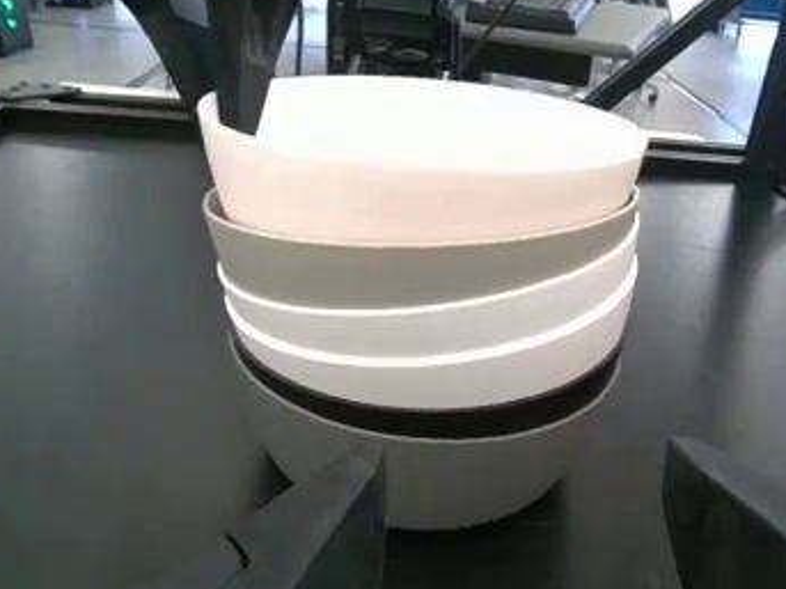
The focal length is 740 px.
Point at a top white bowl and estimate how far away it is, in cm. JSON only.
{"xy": [464, 143], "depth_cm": 30.5}
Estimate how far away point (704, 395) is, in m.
0.397
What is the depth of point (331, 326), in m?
0.218
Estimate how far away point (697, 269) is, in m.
0.537
